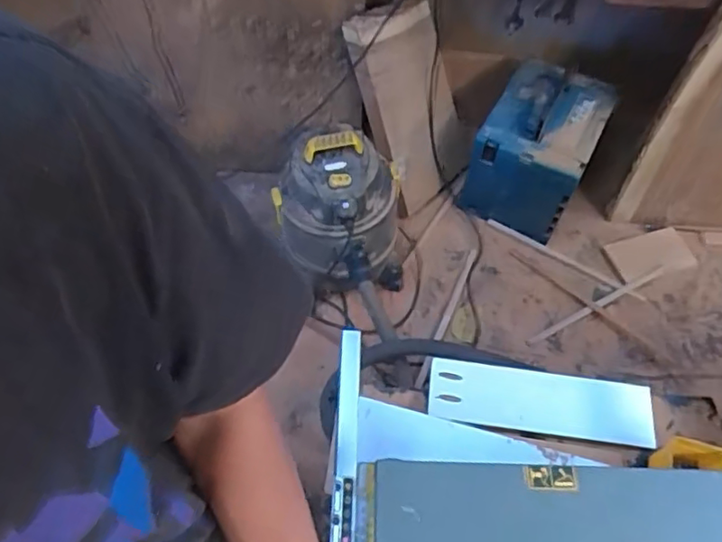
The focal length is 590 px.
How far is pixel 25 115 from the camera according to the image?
21.1 centimetres

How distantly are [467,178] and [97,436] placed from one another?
1.680 meters

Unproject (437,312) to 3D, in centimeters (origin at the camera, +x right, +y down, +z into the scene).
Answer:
(22.8, 12.3, 175.7)

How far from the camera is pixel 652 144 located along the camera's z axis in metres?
1.738

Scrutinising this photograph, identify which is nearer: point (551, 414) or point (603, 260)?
point (551, 414)

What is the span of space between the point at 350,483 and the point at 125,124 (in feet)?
1.548

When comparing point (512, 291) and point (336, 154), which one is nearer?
point (336, 154)

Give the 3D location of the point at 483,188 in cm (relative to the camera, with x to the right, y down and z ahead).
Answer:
(37.8, -25.5, 181.6)

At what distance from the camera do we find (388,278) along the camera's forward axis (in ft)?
5.753

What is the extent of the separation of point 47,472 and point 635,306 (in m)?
1.793

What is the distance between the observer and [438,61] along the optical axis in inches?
73.73

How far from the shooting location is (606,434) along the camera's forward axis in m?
0.951

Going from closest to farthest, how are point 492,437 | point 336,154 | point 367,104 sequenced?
point 492,437
point 336,154
point 367,104

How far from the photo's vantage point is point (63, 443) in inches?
9.86

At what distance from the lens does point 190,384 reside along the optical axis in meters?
0.354

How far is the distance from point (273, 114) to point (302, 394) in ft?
3.077

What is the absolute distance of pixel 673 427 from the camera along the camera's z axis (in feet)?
3.237

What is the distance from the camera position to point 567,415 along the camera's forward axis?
954 mm

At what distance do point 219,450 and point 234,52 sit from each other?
164.1 cm

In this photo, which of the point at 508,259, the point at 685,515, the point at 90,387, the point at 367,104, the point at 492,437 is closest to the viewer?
the point at 90,387

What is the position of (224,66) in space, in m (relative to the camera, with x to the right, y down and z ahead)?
(-0.442, -0.660, 1.900)

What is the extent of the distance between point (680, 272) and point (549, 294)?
43.7 cm

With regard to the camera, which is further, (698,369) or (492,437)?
(698,369)
